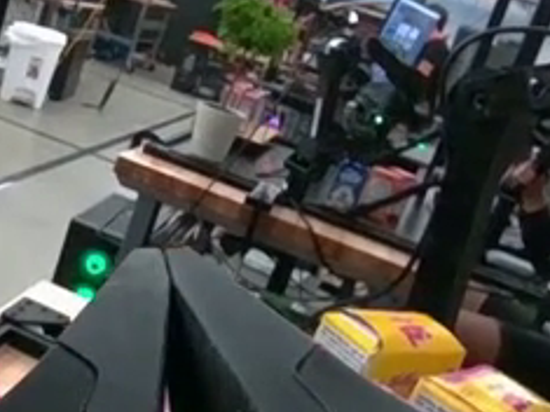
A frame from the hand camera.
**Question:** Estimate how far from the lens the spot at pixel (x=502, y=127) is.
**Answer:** Estimated at 69 centimeters.

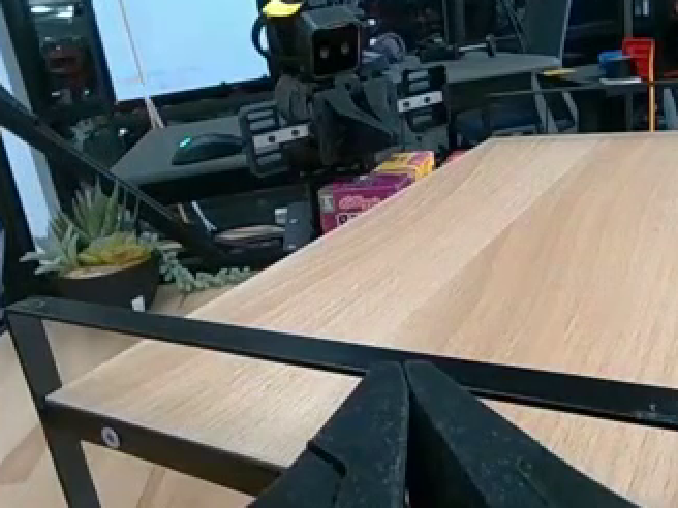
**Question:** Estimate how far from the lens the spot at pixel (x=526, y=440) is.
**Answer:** Estimated at 8 centimeters.

